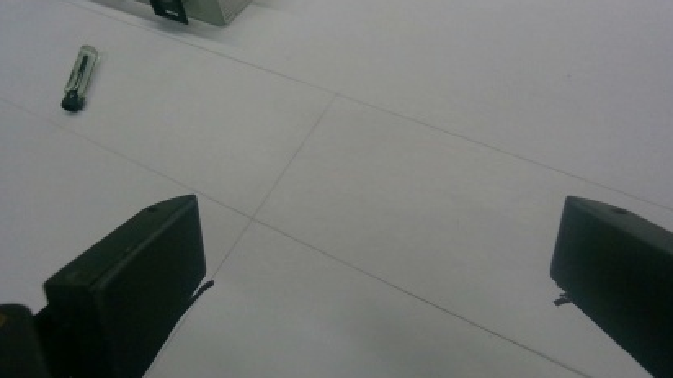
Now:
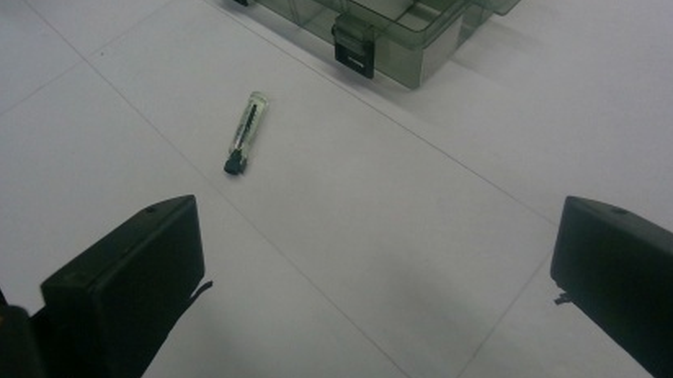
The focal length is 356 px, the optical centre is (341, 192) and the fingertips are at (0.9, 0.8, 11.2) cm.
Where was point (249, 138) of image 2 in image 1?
[84, 82]
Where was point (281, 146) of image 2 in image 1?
[115, 83]
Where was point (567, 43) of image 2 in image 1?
out of view
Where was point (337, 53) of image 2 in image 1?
[154, 8]
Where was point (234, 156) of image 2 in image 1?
[70, 95]
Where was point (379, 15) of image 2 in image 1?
out of view
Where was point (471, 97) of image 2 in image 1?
[268, 25]
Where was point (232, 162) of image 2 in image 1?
[69, 100]
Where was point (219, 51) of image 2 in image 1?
[49, 24]
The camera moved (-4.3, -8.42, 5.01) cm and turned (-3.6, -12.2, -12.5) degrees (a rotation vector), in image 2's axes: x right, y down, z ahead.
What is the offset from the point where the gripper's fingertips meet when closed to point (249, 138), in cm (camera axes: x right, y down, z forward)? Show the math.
Match in image 1: (84, 82)
Lens distortion: small
With the camera's turn undone = (84, 82) rotated by (3.6, 12.2, 12.5) degrees = (208, 30)
Parallax in y = 30 - 138 = -108 px
Pixels from centre = 30 - 192 = -162 px
Depth = (focal length · move down - pixels from centre · move ahead) / parallax = (356 · (-8.42) - (-162) · 5.01) / (-108) = (-2997.52 - (-811.62)) / (-108) = -2185.9 / (-108) = 20.2 cm
Right of the camera = (x - centre x) · depth / focal length = (249 - 341) · 20.2 / 356 = -5.2 cm
Down from the camera = (y - centre y) · depth / focal length = (138 - 192) · 20.2 / 356 = -3.1 cm
From the fingertips = (right, down, depth) - fingertips = (-5.2, -3.1, 20.2) - (0.9, 0.8, 11.2) = (-6.1, -3.9, 9.0) cm
Is that point where the fingertips would close? no
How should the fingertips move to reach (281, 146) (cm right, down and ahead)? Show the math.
Match in image 1: (115, 83)
Lens distortion: small
With the camera's turn undone = (115, 83) rotated by (3.6, 12.2, 12.5) degrees = (234, 34)
Parallax in y = 34 - 146 = -112 px
Pixels from centre = 34 - 192 = -158 px
Depth = (focal length · move down - pixels from centre · move ahead) / parallax = (356 · (-8.42) - (-158) · 5.01) / (-112) = (-2997.52 - (-791.58)) / (-112) = -2205.94 / (-112) = 19.7 cm
Right of the camera = (x - centre x) · depth / focal length = (281 - 341) · 19.7 / 356 = -3.3 cm
Down from the camera = (y - centre y) · depth / focal length = (146 - 192) · 19.7 / 356 = -2.5 cm
From the fingertips = (right, down, depth) - fingertips = (-3.3, -2.5, 19.7) - (0.9, 0.8, 11.2) = (-4.2, -3.3, 8.5) cm
Is that point where the fingertips would close? no
